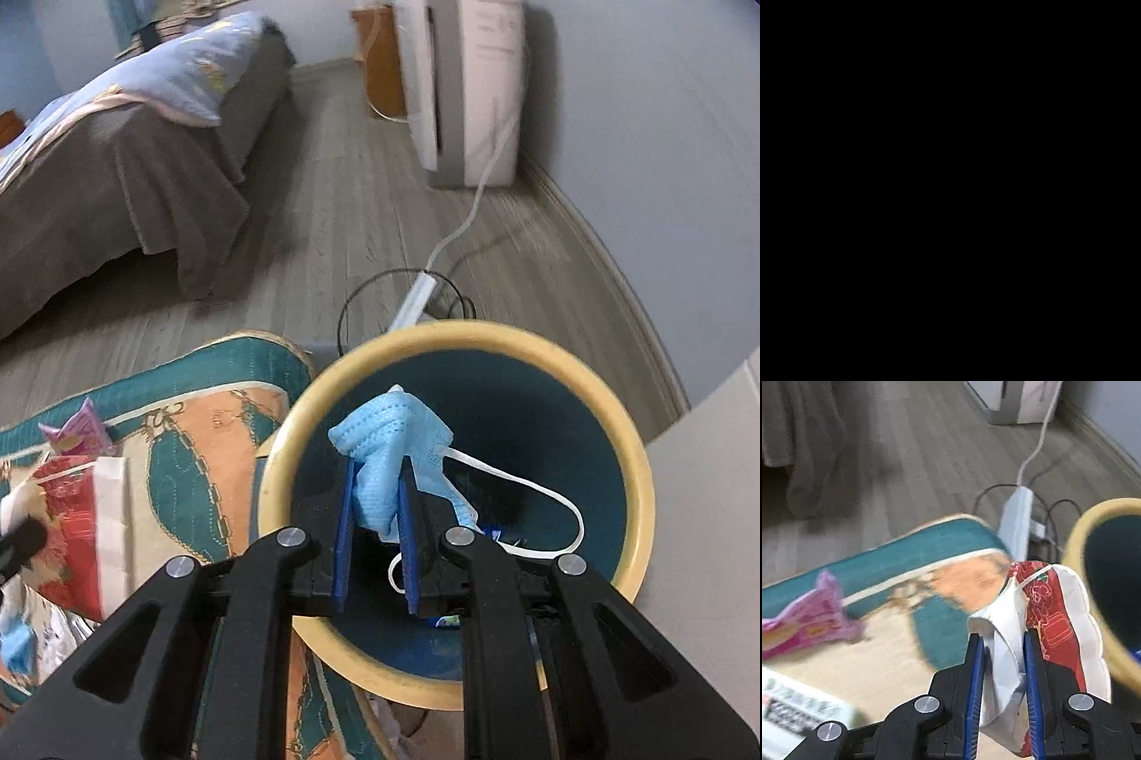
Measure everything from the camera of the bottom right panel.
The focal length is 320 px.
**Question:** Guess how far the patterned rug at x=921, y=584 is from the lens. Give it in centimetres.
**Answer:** about 29.3 centimetres

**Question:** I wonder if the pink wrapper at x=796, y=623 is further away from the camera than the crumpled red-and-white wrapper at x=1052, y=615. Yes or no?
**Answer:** yes

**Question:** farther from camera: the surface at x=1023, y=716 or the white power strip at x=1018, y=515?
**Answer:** the white power strip at x=1018, y=515

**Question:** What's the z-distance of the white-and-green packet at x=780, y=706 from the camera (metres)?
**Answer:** about 0.213 metres

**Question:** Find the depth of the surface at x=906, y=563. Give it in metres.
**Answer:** about 0.303 metres

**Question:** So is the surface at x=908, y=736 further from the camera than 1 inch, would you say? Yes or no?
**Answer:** yes

